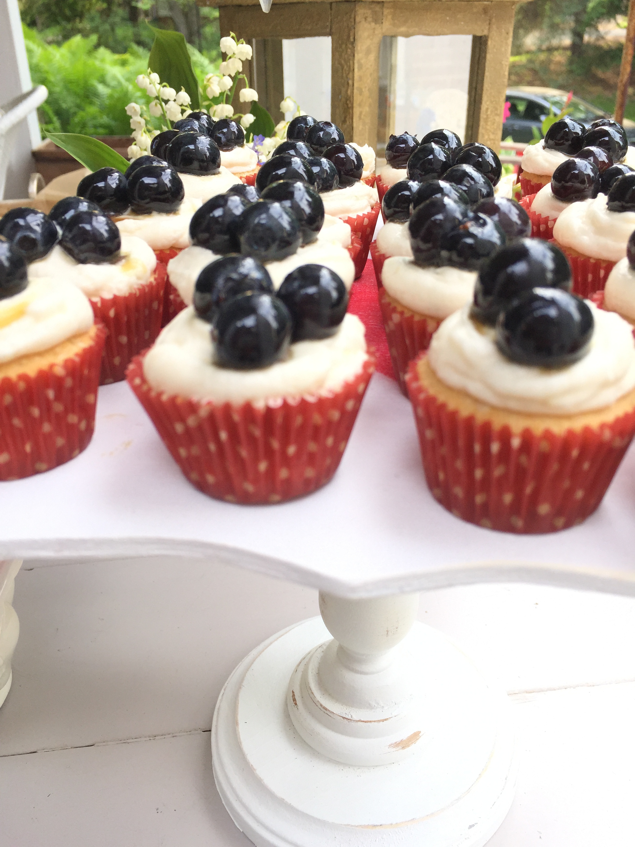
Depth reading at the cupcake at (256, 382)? About 0.226 m
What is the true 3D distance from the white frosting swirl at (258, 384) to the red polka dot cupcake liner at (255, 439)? About 0.014 m
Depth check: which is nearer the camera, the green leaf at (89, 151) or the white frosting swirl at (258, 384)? The white frosting swirl
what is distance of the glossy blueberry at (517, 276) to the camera About 0.220 m
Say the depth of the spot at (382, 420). About 0.269 m
